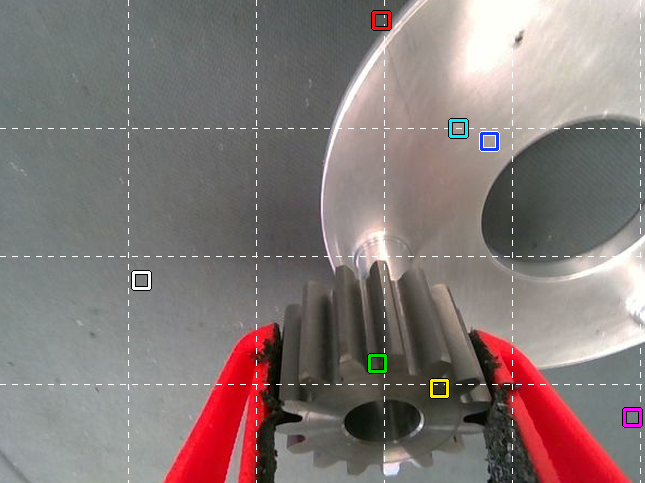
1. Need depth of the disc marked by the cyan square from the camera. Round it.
Estimated at 0.10 m.
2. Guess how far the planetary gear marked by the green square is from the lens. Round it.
It's about 0.07 m away.
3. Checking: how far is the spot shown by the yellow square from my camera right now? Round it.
Around 0.08 m.
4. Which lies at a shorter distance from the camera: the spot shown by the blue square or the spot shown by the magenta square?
the spot shown by the blue square
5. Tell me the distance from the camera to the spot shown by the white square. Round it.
Depth: 0.14 m.
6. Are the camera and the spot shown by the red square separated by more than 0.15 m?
No.
